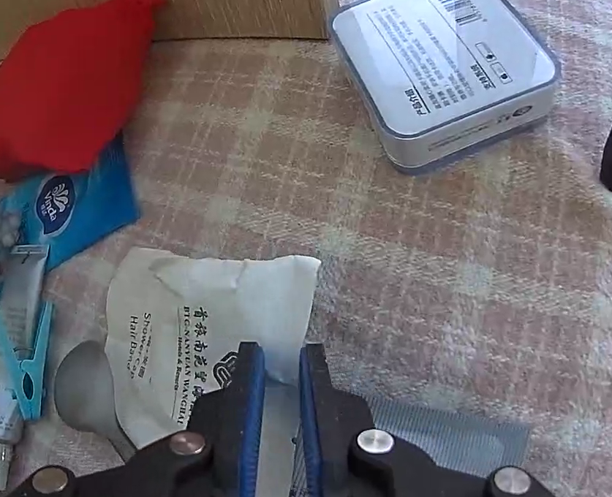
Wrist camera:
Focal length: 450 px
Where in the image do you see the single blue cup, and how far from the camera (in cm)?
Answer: This photo doesn't show any single blue cup.
